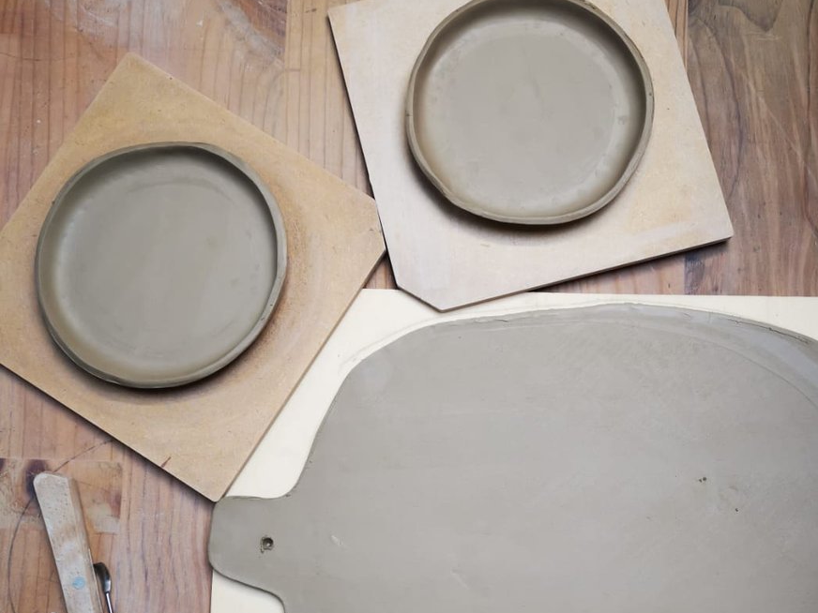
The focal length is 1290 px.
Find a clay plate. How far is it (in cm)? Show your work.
Pixel: (159, 263)
Edges: (56, 341), (265, 186)
Apparent span = √((265 − 56)² + (341 − 186)²) = 260 px
True span ≈ 16.7 cm
Depth = focal length × true span ÷ apparent span = 1290 × 16.7 ÷ 260 = 82.9 cm
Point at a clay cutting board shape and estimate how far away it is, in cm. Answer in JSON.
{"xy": [584, 525], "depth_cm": 81.6}
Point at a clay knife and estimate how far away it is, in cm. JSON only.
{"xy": [78, 581], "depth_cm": 81.0}
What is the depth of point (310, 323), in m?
0.828
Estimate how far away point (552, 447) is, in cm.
82.1
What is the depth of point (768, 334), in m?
0.829
